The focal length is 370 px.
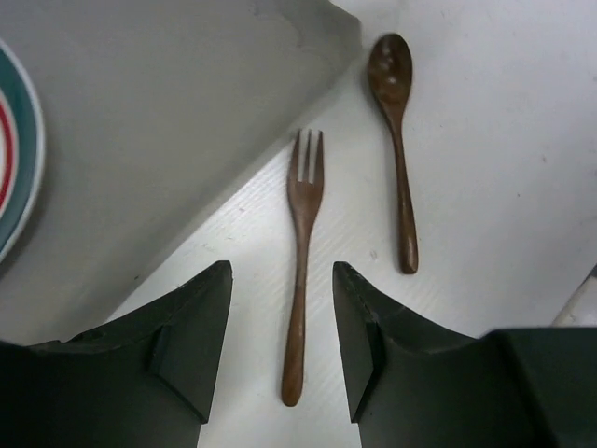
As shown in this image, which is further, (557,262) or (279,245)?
(557,262)

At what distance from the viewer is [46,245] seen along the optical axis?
20.2 cm

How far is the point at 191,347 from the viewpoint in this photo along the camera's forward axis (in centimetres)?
9.3

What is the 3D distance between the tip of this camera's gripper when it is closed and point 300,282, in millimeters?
67

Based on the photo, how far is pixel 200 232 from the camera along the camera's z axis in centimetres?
21.7

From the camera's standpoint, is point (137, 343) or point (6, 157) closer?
point (137, 343)

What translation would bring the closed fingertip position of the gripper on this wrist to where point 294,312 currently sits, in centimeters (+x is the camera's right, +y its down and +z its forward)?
(0.2, 3.2, 6.1)

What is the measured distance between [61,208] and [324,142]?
6.39 inches

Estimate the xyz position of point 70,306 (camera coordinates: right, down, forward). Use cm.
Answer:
(-12.7, 4.2, 19.8)

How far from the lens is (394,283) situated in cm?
22.7

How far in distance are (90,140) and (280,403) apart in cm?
18.8

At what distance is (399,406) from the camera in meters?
0.063

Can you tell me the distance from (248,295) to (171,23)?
18.0 cm

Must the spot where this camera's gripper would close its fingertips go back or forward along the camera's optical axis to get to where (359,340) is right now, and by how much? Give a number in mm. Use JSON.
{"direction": "back", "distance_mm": 57}

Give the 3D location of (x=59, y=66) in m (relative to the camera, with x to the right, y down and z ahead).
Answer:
(-0.146, -0.098, 0.218)

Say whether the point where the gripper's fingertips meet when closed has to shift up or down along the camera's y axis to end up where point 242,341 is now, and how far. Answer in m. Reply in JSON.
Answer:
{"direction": "down", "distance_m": 0.048}

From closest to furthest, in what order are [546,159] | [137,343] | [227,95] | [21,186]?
1. [137,343]
2. [21,186]
3. [227,95]
4. [546,159]

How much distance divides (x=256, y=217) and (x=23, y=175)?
0.127 meters

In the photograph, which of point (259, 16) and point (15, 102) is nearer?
point (15, 102)

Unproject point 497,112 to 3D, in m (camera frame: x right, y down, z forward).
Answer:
(0.143, -0.085, 0.263)

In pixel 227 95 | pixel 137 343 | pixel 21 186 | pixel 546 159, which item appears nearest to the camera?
pixel 137 343

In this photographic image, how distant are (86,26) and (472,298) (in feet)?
0.974

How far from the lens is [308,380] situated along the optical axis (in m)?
0.209

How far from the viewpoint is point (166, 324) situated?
0.083 meters

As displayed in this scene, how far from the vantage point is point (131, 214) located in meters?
0.211

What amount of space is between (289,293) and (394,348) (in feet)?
0.513

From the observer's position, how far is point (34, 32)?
0.720ft
